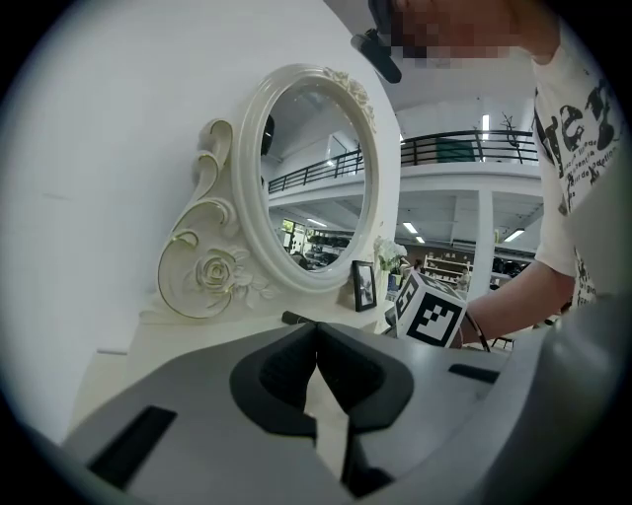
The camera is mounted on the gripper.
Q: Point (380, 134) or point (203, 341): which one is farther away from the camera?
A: point (380, 134)
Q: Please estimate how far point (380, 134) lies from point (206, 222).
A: 74.7 cm
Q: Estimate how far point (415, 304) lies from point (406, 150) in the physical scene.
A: 376.5 cm
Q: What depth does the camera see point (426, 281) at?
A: 15.5 cm
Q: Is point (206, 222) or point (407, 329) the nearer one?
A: point (407, 329)
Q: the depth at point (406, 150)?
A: 255.4 cm
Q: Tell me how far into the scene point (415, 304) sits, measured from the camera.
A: 14.1 cm
